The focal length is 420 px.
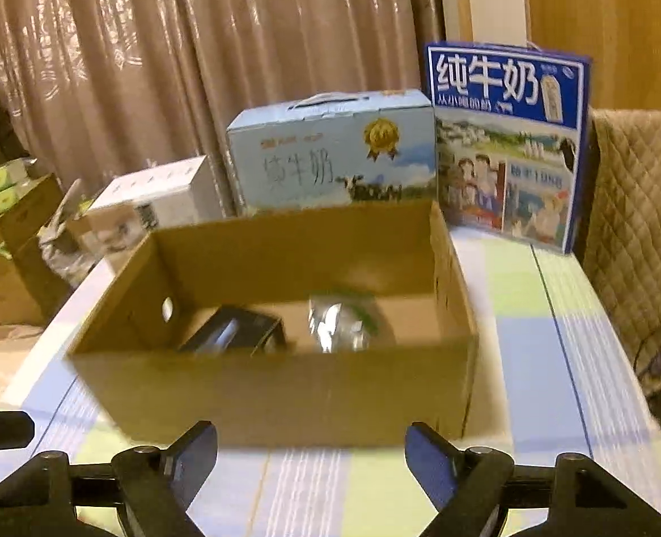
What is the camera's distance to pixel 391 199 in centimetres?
58.1

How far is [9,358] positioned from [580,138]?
1.381 m

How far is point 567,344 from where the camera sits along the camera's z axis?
0.410 metres

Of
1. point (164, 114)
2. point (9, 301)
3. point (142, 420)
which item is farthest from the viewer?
point (164, 114)

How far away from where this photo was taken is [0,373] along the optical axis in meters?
0.894

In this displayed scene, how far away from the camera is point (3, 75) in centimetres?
136.3

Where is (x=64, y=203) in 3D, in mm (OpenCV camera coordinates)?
(-786, -222, 1088)

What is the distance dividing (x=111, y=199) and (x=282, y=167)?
0.899ft

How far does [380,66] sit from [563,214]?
3.294ft

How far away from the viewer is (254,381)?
29.5cm

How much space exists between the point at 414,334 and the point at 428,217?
0.127 metres

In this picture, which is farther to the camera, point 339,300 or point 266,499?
point 339,300

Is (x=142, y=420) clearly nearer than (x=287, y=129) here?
Yes

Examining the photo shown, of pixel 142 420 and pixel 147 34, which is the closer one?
pixel 142 420

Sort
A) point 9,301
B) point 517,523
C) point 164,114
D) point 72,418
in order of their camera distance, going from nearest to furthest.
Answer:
1. point 517,523
2. point 72,418
3. point 9,301
4. point 164,114

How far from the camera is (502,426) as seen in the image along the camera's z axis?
0.342 m

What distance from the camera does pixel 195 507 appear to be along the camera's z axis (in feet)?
1.017

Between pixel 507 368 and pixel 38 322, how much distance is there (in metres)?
1.269

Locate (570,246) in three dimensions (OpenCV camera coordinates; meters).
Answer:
(0.336, -0.040, 0.530)

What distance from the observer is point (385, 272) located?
48.7 cm

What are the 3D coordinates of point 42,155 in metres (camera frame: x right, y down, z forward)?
(-1.275, -0.563, 1.554)

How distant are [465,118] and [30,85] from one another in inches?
70.61

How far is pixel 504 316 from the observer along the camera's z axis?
0.460 metres
